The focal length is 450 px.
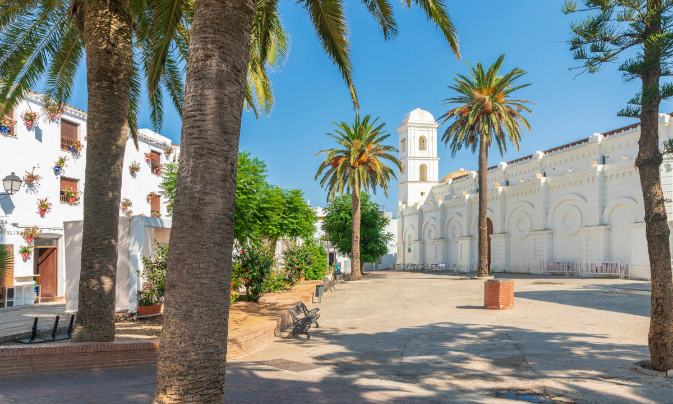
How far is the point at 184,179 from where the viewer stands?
12.3 ft

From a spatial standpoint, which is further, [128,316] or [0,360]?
[128,316]

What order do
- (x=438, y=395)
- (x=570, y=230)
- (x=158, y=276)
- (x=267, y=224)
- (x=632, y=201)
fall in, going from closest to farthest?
(x=438, y=395)
(x=158, y=276)
(x=267, y=224)
(x=632, y=201)
(x=570, y=230)

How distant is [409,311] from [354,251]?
14718mm

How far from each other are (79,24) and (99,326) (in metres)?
5.47

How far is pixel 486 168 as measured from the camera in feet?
93.2

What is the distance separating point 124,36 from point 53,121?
1448 centimetres

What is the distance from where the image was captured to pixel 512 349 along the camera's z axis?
8.95 metres

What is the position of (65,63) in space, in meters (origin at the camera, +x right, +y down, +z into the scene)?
(-6.36, -3.25, 10.70)

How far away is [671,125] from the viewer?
25.2 meters

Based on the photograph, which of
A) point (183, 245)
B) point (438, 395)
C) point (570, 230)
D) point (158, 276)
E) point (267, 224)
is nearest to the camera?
point (183, 245)

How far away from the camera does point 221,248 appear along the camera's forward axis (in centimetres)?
376

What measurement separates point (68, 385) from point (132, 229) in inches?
239

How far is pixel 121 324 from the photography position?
432 inches

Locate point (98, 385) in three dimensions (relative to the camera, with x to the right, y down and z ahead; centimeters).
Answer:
(-335, 258, 639)

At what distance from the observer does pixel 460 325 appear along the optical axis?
11.7 m

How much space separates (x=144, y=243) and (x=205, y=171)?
385 inches

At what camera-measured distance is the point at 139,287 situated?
12.2 m

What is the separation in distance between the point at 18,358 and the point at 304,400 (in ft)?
15.0

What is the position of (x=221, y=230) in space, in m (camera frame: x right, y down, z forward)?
(-0.96, 0.24, 3.77)

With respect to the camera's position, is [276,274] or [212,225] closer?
[212,225]

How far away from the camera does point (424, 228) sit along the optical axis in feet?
160

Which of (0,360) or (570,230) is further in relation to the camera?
(570,230)
